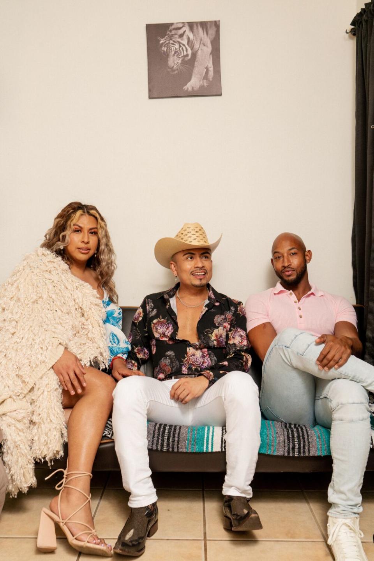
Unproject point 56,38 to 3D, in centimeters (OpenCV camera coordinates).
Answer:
(-73, -136, 272)

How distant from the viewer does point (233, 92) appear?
2.71 meters

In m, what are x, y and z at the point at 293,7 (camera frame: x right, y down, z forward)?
(0.59, -1.51, 2.68)

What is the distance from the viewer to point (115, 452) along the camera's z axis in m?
1.87

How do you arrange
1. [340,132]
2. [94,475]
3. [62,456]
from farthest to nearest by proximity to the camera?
1. [340,132]
2. [94,475]
3. [62,456]

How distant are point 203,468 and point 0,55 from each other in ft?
8.03

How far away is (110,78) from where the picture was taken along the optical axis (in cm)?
272

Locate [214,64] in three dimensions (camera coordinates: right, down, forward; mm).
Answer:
(151, -1189, 2666)

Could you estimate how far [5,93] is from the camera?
8.99ft

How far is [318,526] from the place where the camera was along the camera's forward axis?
1803 millimetres

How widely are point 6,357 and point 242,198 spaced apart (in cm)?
151

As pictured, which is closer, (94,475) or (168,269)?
(94,475)

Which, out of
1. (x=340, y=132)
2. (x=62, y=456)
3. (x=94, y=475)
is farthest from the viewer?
(x=340, y=132)

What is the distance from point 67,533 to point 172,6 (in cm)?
261

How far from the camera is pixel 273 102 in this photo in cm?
271

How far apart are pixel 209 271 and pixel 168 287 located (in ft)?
1.76

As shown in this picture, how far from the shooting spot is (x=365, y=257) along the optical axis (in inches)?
96.9

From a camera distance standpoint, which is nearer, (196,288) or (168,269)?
(196,288)

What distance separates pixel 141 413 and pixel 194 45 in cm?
199

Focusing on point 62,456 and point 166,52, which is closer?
point 62,456

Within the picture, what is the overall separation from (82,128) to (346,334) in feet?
5.90

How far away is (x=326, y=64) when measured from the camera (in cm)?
269

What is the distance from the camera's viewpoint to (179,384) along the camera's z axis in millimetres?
1918
